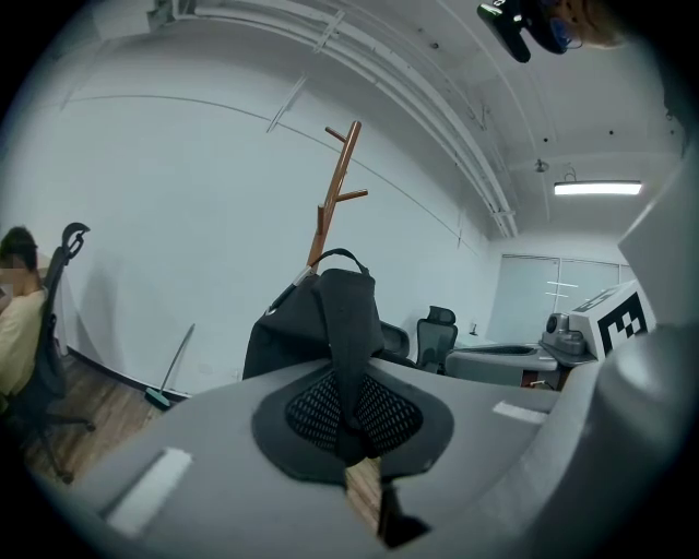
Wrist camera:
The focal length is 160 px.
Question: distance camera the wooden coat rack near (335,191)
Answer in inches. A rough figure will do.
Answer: 17 in

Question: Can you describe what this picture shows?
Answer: A fisheye view of a white-walled office shows a black bag in front of a wooden coat stand, office chairs, and a person in a pale yellow top sitting on the left.

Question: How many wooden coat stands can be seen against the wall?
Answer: Just one

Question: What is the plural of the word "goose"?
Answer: The plural of "goose" is "geese".

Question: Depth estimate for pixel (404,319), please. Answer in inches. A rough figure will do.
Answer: 65 in

